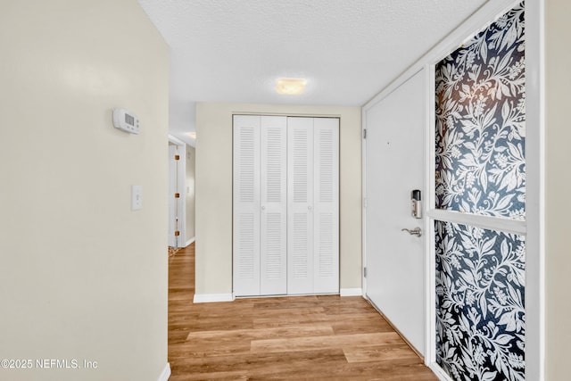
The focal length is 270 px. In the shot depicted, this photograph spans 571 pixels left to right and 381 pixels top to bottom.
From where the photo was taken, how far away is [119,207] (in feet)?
3.98

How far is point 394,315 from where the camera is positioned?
234 cm

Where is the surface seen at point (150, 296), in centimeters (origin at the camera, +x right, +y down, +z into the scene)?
(-77, 60, 152)

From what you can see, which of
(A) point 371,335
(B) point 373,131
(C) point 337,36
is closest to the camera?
(C) point 337,36

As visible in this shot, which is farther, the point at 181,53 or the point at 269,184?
the point at 269,184

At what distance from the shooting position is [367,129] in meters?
2.97

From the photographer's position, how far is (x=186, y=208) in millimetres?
5328

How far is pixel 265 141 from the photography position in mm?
3021

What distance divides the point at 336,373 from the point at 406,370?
19.0 inches

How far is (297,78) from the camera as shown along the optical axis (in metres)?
2.30

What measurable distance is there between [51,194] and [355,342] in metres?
2.22

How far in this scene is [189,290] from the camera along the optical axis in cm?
326

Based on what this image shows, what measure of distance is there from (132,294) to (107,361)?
29 centimetres

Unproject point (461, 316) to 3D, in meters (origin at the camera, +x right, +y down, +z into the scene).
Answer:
(1.08, 0.77, 1.63)

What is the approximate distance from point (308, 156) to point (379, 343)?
1939mm

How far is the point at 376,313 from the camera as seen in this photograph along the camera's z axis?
2.65m

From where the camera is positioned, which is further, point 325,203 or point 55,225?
point 325,203

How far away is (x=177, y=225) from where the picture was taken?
527cm

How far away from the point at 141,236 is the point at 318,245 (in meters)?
2.08

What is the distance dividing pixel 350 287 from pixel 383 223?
101cm

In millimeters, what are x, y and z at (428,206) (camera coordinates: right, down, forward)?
(1002, 112, 1866)

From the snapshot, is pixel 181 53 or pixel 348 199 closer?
pixel 181 53

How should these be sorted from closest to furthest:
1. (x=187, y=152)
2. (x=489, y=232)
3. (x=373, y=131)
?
(x=489, y=232)
(x=373, y=131)
(x=187, y=152)
